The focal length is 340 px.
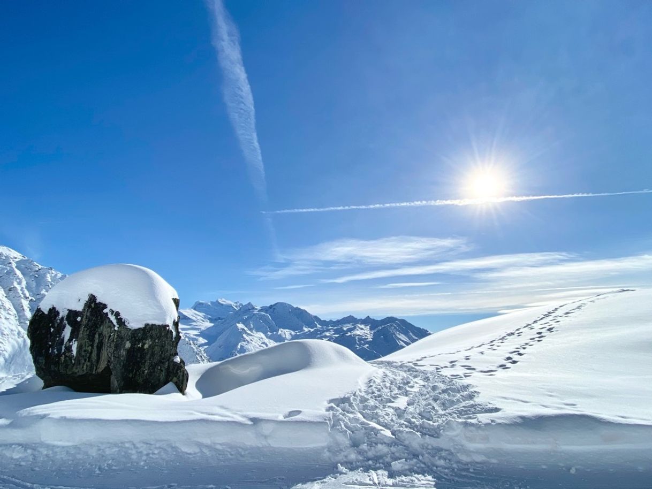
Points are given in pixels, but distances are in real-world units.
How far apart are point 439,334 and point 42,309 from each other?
25.5 metres

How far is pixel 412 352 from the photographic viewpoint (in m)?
21.4

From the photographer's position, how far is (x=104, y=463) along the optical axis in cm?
582

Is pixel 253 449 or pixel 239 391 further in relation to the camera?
pixel 239 391

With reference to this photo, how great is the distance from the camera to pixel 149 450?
20.0 feet

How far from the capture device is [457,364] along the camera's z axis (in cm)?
1382

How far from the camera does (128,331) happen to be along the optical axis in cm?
1062

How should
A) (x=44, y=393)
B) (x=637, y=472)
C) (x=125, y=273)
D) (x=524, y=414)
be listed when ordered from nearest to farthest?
(x=637, y=472), (x=524, y=414), (x=44, y=393), (x=125, y=273)

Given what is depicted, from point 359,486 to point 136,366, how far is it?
8.49 metres

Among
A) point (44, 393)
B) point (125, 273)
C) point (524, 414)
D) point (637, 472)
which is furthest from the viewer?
point (125, 273)

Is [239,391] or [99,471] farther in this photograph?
[239,391]

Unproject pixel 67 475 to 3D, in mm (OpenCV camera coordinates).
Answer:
(-4205, 3753, 5480)

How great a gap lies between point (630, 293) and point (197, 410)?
29.2 m

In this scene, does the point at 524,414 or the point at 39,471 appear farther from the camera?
the point at 524,414

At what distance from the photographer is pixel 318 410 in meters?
7.52

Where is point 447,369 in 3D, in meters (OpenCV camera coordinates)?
(4.69, 4.84, 13.00)

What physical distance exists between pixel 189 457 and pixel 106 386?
617 cm

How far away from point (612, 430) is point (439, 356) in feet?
36.3

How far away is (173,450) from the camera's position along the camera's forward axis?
6.12 metres

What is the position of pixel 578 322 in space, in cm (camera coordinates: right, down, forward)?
(1392, 429, 1856)

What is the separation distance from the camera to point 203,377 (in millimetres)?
13930

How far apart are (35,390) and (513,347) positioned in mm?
19152

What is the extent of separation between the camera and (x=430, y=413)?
24.9 ft
